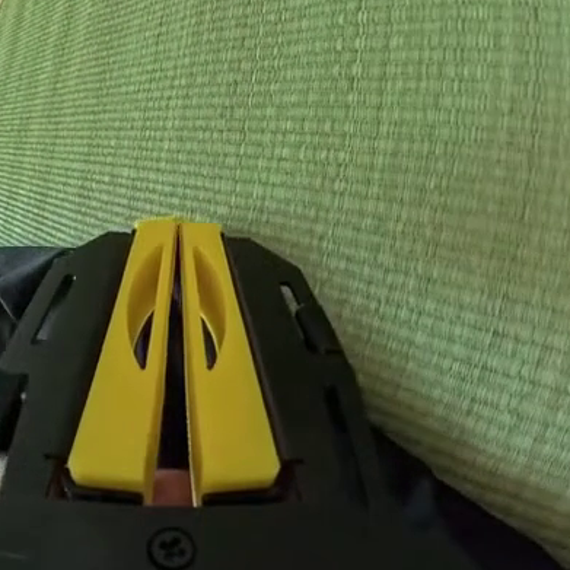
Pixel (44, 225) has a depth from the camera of thirty-two centimetres.
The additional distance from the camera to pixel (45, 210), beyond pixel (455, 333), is fifteen centimetres.
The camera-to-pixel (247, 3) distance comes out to twenty centimetres.
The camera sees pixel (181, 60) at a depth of twenty-three centimetres.
